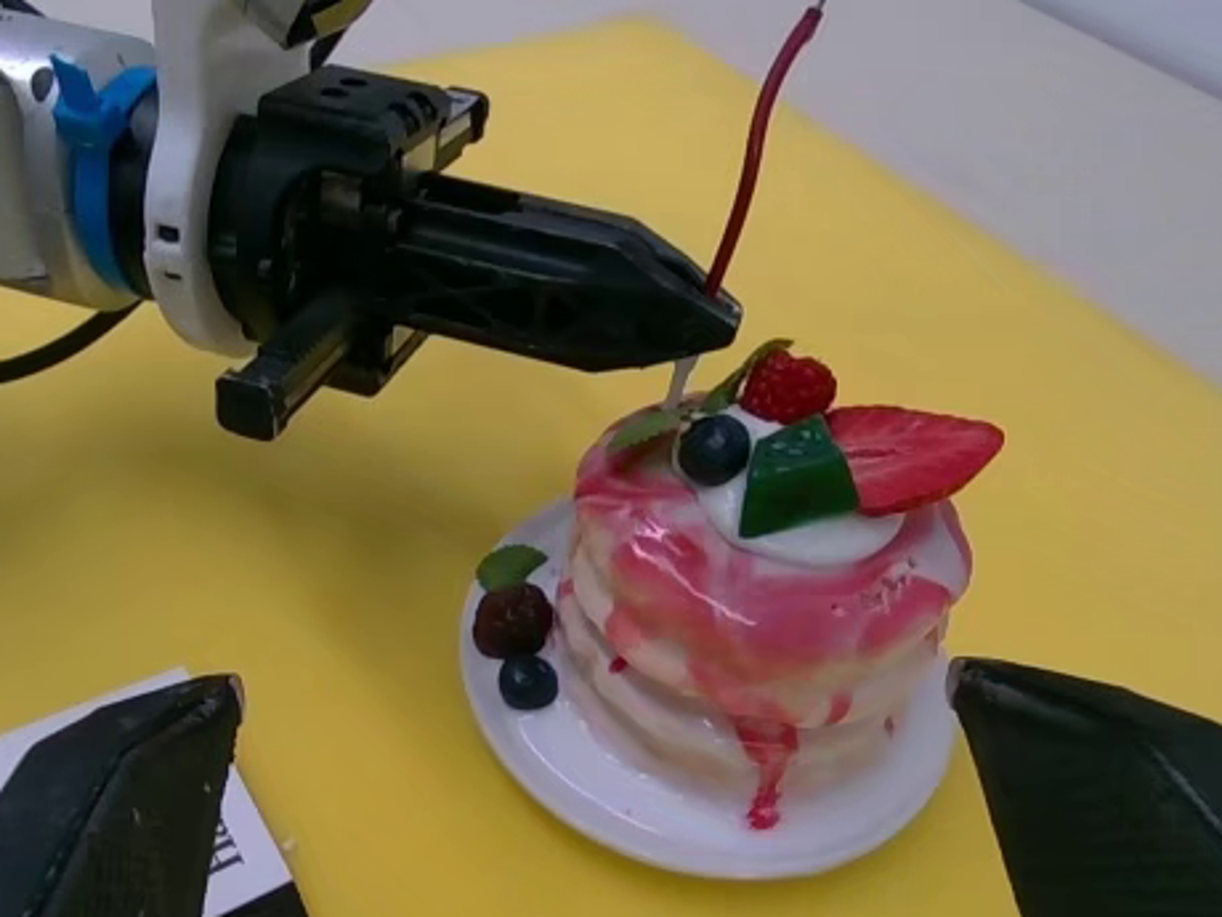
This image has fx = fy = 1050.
Prompt: Give me the width of the cake @ x=769, y=567, please. Answer in centimetres.
Response: About 8.1 centimetres.

Prompt: What is the distance between the camera and the cake @ x=769, y=567 in centimetres?
Response: About 19.9 centimetres.

